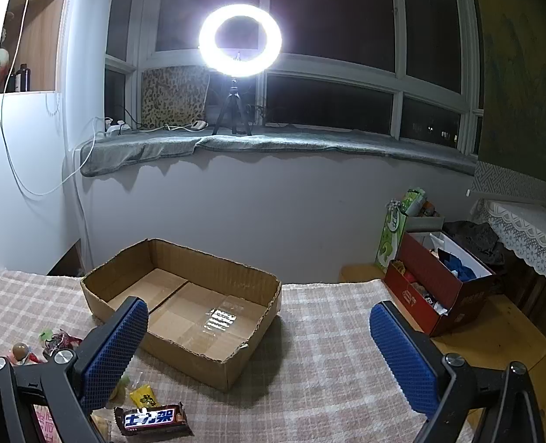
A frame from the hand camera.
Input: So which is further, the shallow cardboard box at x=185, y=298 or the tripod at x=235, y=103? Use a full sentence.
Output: Comparing the tripod at x=235, y=103 and the shallow cardboard box at x=185, y=298, the more distant object is the tripod.
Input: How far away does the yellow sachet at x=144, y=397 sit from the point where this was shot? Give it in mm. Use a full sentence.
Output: The yellow sachet at x=144, y=397 sits 226 mm from the camera.
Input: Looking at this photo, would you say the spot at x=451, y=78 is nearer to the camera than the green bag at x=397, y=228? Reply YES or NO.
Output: NO
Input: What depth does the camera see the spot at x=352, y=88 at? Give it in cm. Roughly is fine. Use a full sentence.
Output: From the lens, the spot at x=352, y=88 is about 146 cm away.
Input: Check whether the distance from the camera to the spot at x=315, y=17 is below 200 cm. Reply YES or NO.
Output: YES
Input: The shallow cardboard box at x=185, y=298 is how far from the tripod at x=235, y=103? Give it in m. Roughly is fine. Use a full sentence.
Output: Between the tripod at x=235, y=103 and the shallow cardboard box at x=185, y=298, the distance is 0.67 m.
